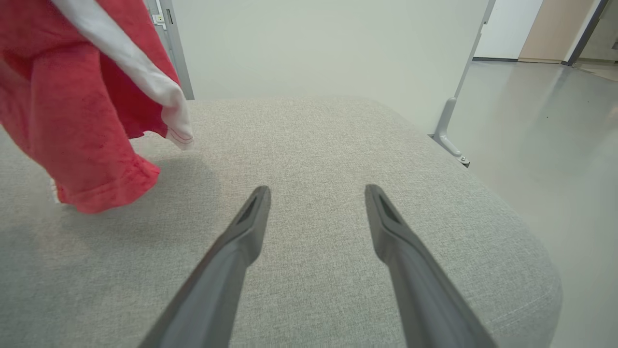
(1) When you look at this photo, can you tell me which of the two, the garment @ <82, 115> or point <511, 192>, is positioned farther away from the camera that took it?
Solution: point <511, 192>
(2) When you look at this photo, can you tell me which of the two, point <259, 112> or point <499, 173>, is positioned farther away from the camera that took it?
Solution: point <499, 173>
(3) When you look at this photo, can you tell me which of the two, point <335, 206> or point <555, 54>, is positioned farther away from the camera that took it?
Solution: point <555, 54>
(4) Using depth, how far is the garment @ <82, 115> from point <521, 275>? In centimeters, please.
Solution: about 38.0 cm
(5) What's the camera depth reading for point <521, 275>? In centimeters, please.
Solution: about 20.7 cm
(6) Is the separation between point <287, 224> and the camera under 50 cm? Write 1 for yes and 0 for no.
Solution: 1
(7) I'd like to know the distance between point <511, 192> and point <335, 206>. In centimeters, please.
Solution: about 163.4 cm
